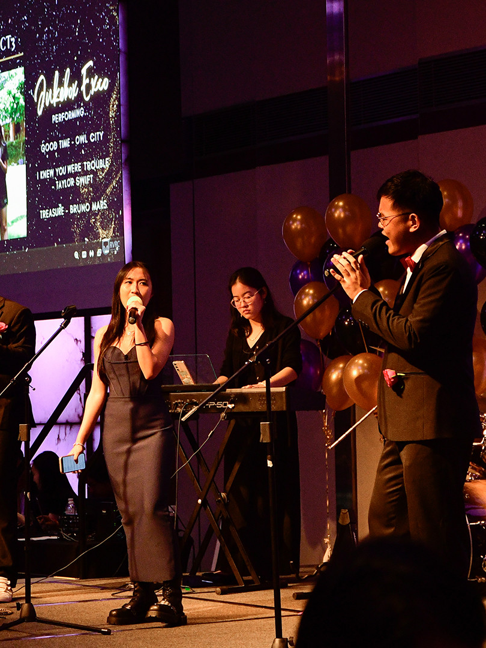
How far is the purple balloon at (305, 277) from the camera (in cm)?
627.3
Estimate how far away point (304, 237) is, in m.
6.242
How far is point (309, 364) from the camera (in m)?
6.094
